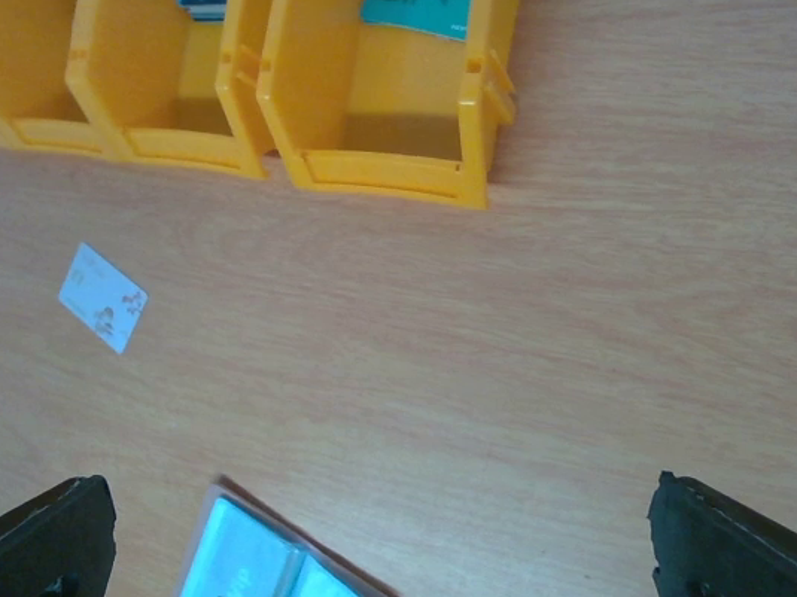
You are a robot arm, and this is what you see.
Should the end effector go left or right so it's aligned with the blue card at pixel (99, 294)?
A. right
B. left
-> B.
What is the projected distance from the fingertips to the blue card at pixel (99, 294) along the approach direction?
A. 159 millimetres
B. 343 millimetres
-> B.
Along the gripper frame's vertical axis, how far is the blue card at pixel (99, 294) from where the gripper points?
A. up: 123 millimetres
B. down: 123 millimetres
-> B.
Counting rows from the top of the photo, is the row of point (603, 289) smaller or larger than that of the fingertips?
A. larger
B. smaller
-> B.
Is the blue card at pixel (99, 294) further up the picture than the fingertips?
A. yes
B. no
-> A.
